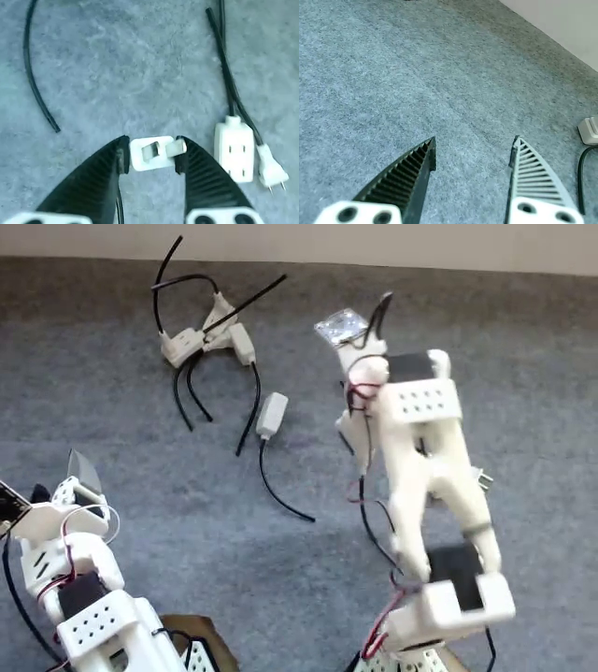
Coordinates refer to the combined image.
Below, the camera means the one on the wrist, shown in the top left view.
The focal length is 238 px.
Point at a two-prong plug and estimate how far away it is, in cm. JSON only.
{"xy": [271, 168], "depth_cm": 21.7}
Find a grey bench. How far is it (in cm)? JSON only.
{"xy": [139, 49], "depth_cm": 19.3}
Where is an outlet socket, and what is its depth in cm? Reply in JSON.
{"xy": [233, 150], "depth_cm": 20.0}
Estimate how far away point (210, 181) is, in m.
0.09
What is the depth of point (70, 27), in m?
0.19
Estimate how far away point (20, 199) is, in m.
0.22
